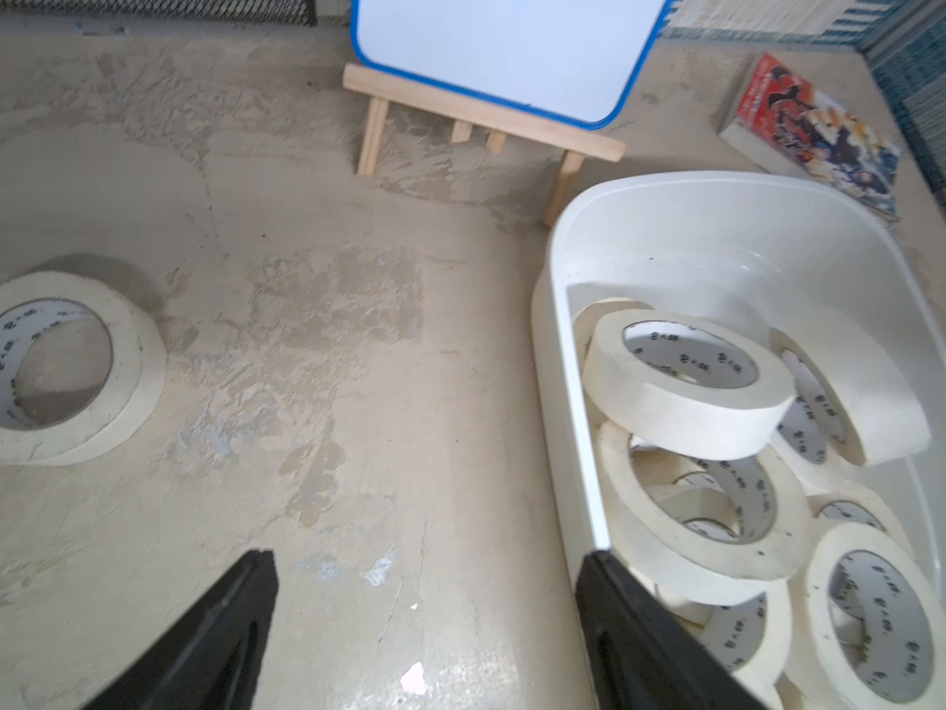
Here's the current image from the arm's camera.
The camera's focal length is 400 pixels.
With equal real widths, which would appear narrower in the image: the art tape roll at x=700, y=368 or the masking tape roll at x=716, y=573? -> The art tape roll
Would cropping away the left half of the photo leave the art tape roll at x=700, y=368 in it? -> Yes
